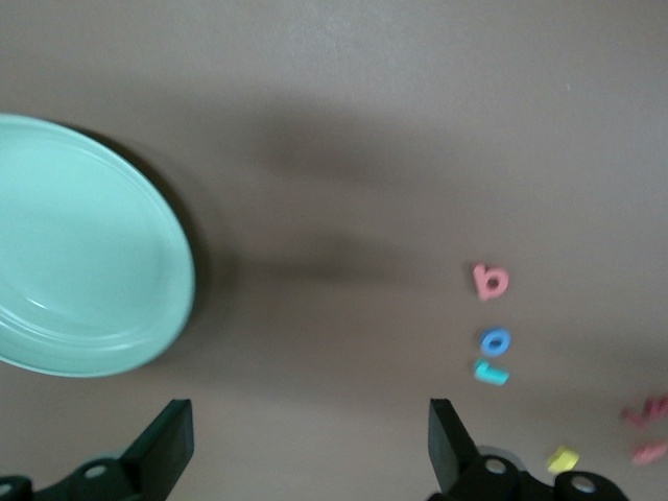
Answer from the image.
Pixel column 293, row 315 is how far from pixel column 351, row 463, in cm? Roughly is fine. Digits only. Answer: 19
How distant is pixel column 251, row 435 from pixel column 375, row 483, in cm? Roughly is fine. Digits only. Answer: 15
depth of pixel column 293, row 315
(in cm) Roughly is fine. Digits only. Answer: 34
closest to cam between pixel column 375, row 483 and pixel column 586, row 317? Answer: pixel column 586, row 317
